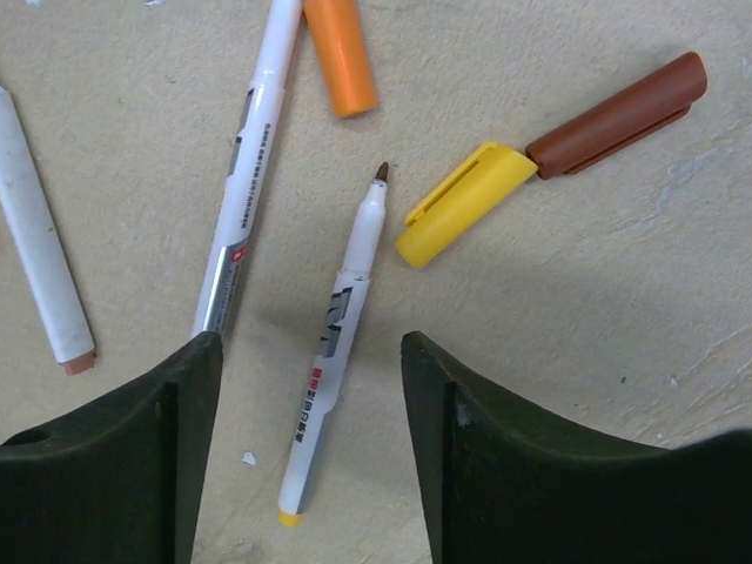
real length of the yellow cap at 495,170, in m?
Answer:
0.040
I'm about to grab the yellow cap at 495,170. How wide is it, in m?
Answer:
0.014
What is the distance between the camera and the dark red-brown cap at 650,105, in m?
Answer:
0.123
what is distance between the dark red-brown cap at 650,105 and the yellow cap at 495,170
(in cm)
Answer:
3.9
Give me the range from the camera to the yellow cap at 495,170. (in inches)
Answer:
5.3
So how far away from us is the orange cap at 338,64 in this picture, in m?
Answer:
0.130
